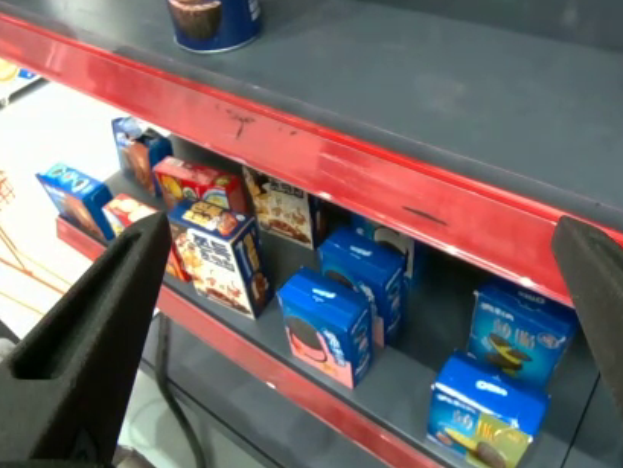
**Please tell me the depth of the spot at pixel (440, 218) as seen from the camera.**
Approximately 26.3 centimetres.

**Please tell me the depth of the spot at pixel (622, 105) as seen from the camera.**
Approximately 27.0 centimetres.

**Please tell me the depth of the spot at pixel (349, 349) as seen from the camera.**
Approximately 54.0 centimetres.

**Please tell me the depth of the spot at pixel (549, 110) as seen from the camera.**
Approximately 27.5 centimetres.

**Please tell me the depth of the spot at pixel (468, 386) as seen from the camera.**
Approximately 45.8 centimetres.

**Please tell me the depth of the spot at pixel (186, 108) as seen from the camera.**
Approximately 35.8 centimetres.

